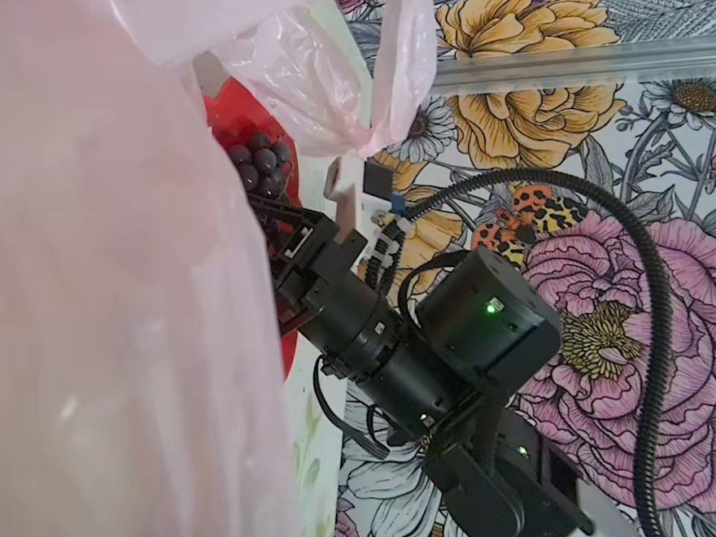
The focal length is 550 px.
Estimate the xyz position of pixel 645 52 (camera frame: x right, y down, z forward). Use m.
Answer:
(0.392, -0.296, 0.886)

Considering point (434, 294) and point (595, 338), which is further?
point (595, 338)

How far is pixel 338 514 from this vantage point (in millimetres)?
889

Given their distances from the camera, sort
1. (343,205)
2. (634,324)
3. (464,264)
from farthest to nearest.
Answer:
1. (634,324)
2. (343,205)
3. (464,264)

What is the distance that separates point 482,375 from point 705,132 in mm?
659

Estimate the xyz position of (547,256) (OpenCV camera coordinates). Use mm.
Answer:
(250, -26, 893)

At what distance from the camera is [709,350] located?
832 mm

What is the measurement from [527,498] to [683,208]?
604 millimetres

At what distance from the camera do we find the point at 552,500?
394 millimetres

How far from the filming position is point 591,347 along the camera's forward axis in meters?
0.861

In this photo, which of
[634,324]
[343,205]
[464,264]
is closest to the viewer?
[464,264]

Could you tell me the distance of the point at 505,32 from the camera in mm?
862

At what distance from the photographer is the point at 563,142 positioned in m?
0.916

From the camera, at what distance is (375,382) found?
404 millimetres

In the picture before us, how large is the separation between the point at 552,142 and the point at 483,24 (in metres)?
0.198

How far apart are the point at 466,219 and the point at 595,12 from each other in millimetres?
316

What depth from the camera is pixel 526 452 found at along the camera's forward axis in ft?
1.348

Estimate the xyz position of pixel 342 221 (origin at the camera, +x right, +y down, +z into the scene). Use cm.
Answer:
(-1.5, -3.5, 43.4)

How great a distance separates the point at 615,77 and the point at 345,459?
2.165 feet

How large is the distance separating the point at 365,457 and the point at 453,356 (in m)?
0.550

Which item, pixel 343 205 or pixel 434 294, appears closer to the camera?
pixel 434 294

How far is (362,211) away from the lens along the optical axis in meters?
0.436
